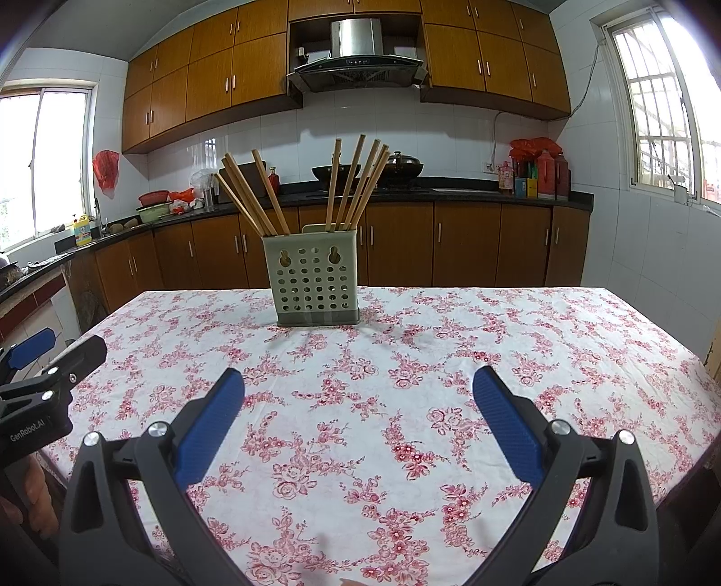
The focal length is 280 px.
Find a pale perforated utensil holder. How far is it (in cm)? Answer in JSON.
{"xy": [314, 265], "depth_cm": 37.1}
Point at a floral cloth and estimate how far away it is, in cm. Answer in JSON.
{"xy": [359, 462], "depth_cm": 19.4}
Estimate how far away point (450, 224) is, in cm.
143.3
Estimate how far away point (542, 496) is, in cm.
4.1
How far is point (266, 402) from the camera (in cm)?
26.0
